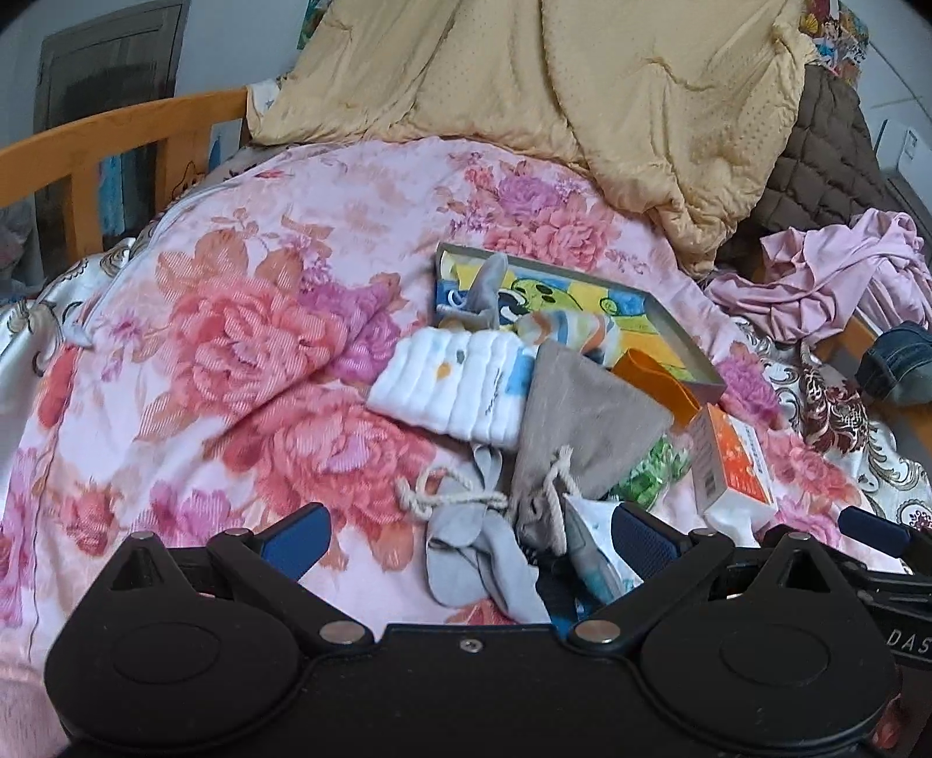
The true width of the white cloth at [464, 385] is 103 mm.
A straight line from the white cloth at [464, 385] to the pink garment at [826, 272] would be 720 mm long.
